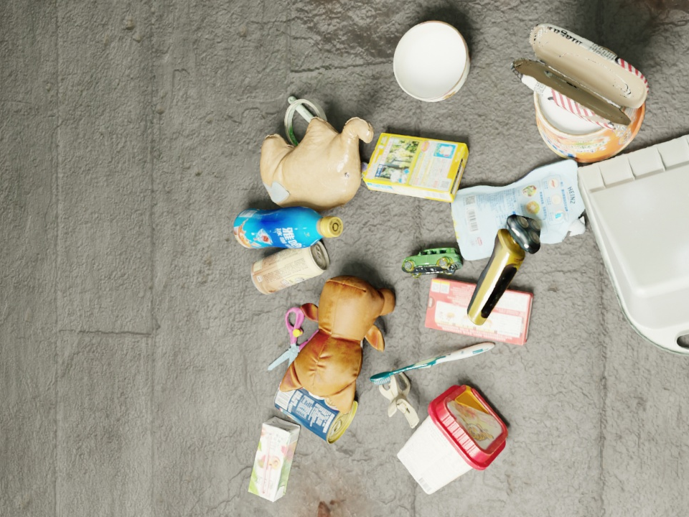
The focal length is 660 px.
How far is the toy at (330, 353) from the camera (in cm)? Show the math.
Endpoints: (360, 278), (317, 396)
Real span ~ 19.0 cm
Apparent span = sqrt((360 - 317)**2 + (396 - 278)**2) = 126 px
Depth = focal length * real span / apparent span = 660 * 19.0 / 126 = 99.5 cm
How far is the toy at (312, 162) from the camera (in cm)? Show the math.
Endpoints: (263, 141), (371, 140)
Real span ~ 16.5 cm
Apparent span = sqrt((371 - 263)**2 + (141 - 140)**2) = 108 px
Depth = focal length * real span / apparent span = 660 * 16.5 / 108 = 100.8 cm
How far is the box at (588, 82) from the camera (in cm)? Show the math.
Endpoints: (529, 36), (644, 102)
Real span ~ 15.9 cm
Apparent span = sqrt((644 - 529)**2 + (102 - 36)**2) = 133 px
Depth = focal length * real span / apparent span = 660 * 15.9 / 133 = 78.9 cm
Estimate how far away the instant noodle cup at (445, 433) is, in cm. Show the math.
Endpoints: (410, 474), (491, 407)
Real span ~ 15.2 cm
Apparent span = sqrt((491 - 410)**2 + (474 - 407)**2) = 105 px
Depth = focal length * real span / apparent span = 660 * 15.2 / 105 = 95.5 cm
